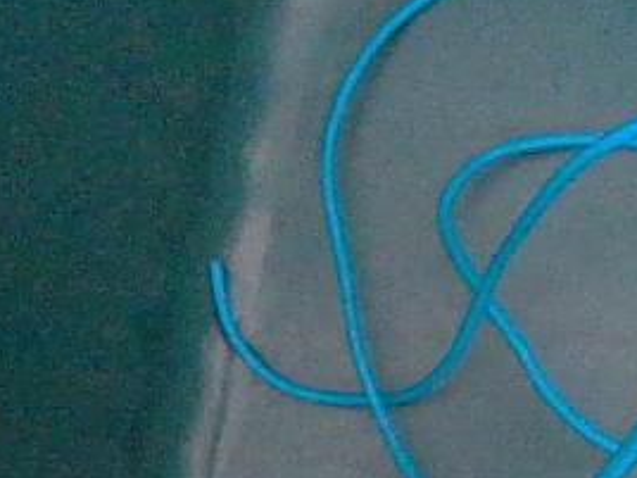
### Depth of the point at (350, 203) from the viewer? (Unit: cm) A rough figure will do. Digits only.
15

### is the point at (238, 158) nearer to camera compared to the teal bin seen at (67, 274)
No.

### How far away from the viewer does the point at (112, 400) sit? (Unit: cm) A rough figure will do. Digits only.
13

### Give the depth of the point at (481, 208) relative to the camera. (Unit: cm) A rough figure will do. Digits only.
15

